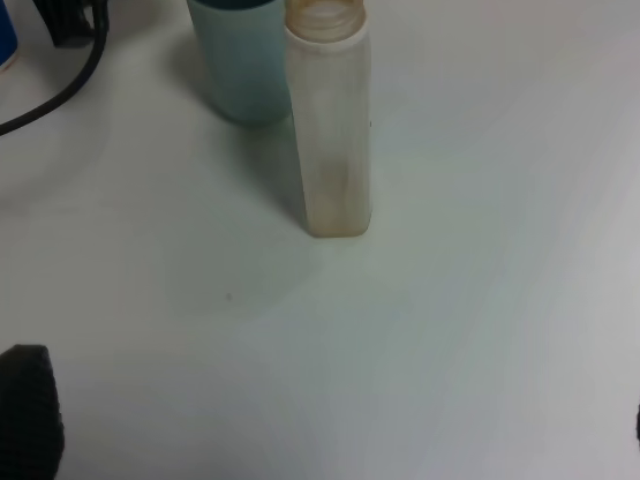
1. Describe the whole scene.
A translucent, bottle-like container stands in front of a teal cup on a pale, mostly empty surface. A black cable and part of a blue object show at the upper left. Dark gripper parts peek in at the left and right edges.
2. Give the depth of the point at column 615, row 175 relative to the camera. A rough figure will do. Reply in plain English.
In this image, the depth of the point at column 615, row 175 is roughly 43 centimetres.
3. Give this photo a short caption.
Translucent container and teal cup on white
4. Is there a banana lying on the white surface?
No, there is no banana in view.
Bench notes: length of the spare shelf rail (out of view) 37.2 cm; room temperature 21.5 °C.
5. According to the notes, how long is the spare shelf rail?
The spare shelf rail is 37.2 cm long.
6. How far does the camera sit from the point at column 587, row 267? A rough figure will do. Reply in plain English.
The distance between the lens and the point at column 587, row 267 is 39 centimetres.
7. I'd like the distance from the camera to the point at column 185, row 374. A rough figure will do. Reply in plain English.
The distance between the lens and the point at column 185, row 374 is 36 centimetres.
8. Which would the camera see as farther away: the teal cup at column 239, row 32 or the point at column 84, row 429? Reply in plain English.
Between the teal cup at column 239, row 32 and the point at column 84, row 429, the one lying at greater depth is the teal cup at column 239, row 32.
